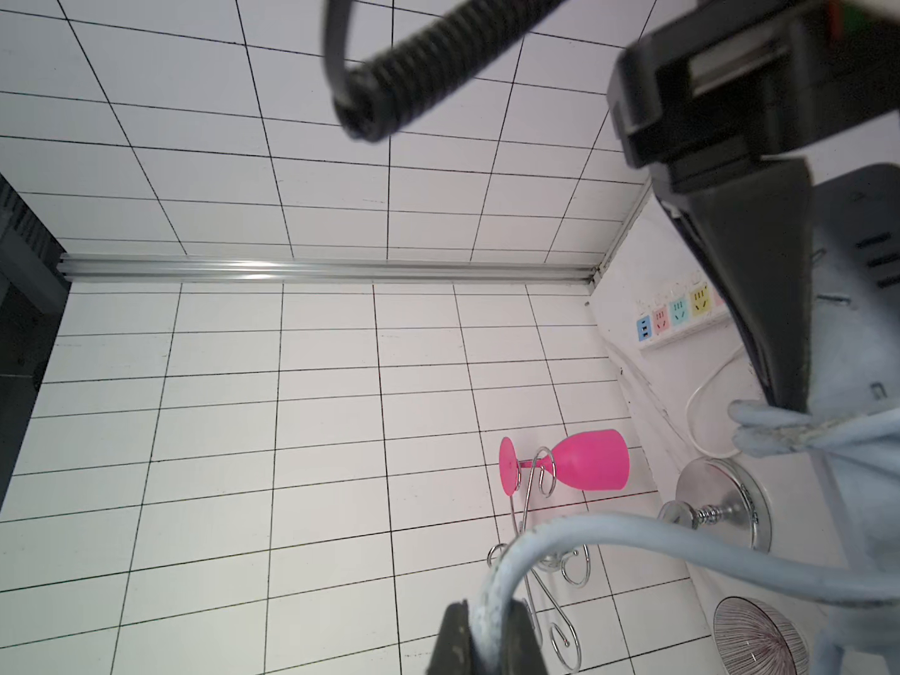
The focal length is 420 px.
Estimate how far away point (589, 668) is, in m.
0.58
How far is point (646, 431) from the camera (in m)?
0.72
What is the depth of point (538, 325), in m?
0.84
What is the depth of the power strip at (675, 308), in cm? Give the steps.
Physical size ≈ 7.3 cm
Opposite edges: (666, 286), (686, 335)
Size in the image = sqrt((686 - 666)^2 + (335 - 286)^2) = 53 px
Distance = focal length * physical size / size in the image = 420 * 7.3 / 53 = 57.8 cm
